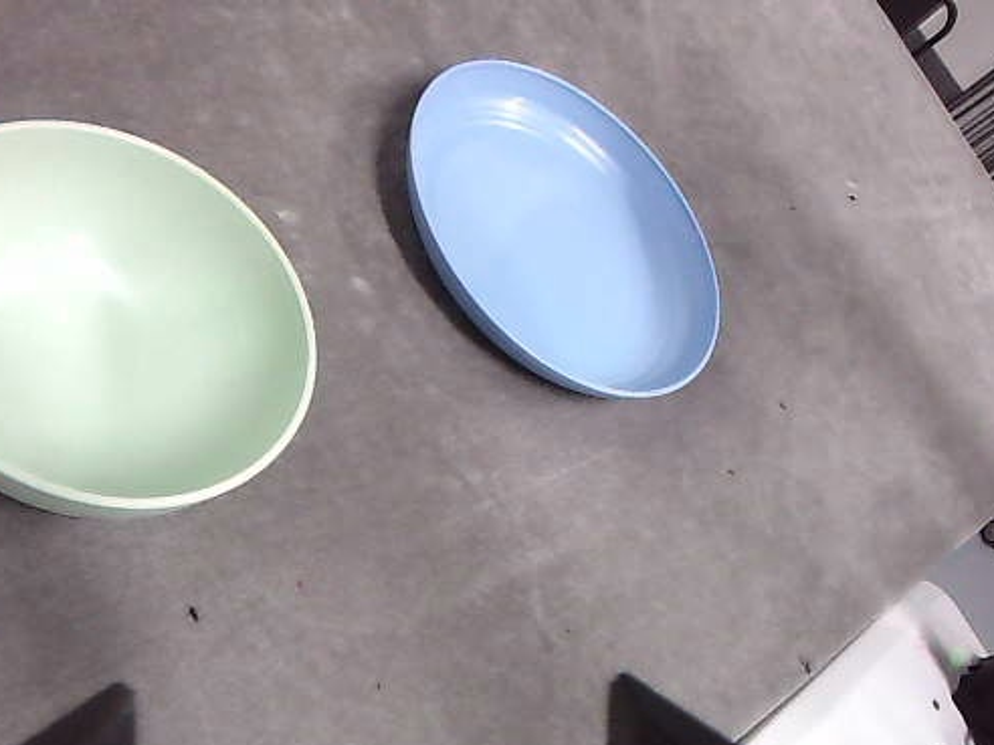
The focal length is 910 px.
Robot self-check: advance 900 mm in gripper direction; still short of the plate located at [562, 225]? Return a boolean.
False
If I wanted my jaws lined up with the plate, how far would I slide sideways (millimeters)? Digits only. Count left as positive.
-101
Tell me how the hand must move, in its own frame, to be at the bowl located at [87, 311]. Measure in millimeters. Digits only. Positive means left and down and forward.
[105, -14, 229]
